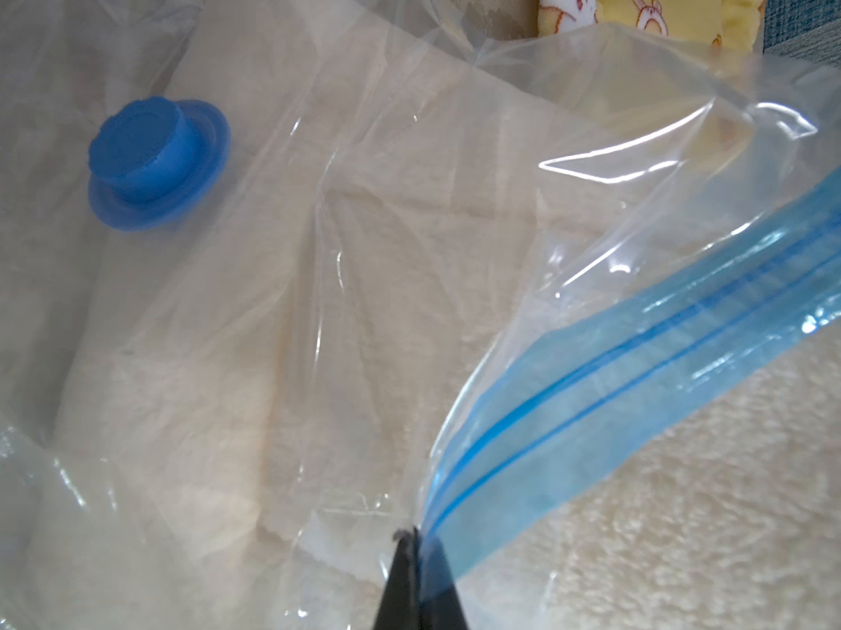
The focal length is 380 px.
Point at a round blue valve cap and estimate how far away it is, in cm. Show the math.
Pixel: (157, 164)
Edges: (88, 163), (224, 164)
Apparent size = √((224 - 88)² + (164 - 163)²) = 136 px
Actual size ≈ 5.6 cm
Depth = focal length × actual size / apparent size = 380 × 5.6 / 136 = 15.6 cm
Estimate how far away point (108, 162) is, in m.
0.157
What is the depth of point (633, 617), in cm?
10.2
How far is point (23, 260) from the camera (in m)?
0.155
